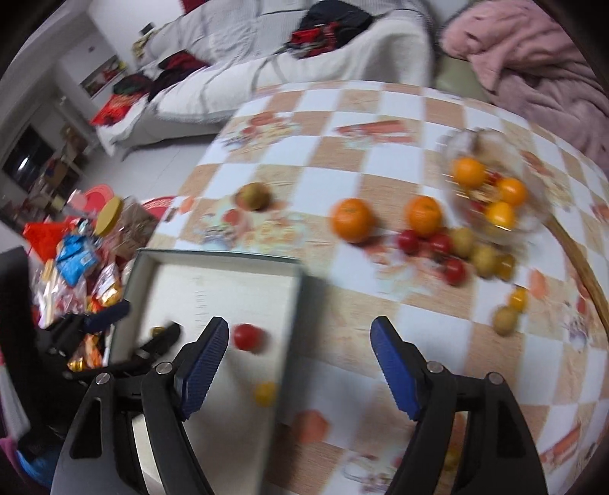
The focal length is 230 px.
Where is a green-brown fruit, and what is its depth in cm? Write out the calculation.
Location: (254, 196)
Edge pixels: (252, 182), (254, 210)
Size in the image = √((254 − 252)² + (210 − 182)²) = 28 px
Physical size ≈ 3.1 cm
Distance = focal length × physical size / size in the image = 230 × 3.1 / 28 = 25.5 cm
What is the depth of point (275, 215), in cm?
24.5
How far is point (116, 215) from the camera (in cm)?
40.1
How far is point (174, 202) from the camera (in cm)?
30.8
